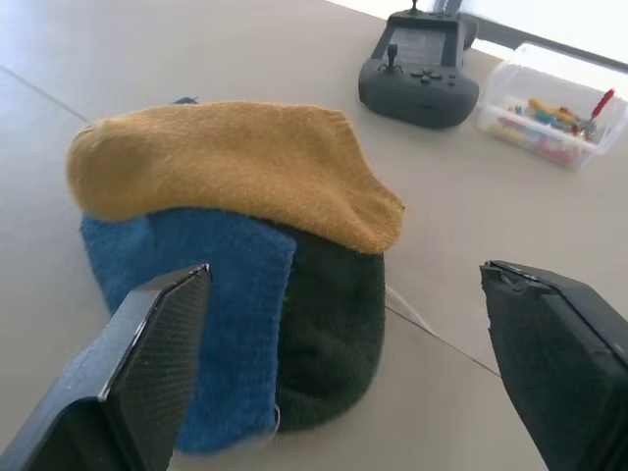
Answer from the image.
How much farther than the spot at pixel 565,320 is the spot at pixel 244,301 from the camera? (in m) Answer in JSON.
Answer: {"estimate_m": 0.088}
is the spot at pixel 536,441 more distant from the lens than the spot at pixel 245,445
Answer in JSON.
Answer: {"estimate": false}
Can you tell me whether the spot at pixel 599,453 or the spot at pixel 503,340 is closer to the camera? Answer in JSON.
Answer: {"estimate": "spot at pixel 599,453"}
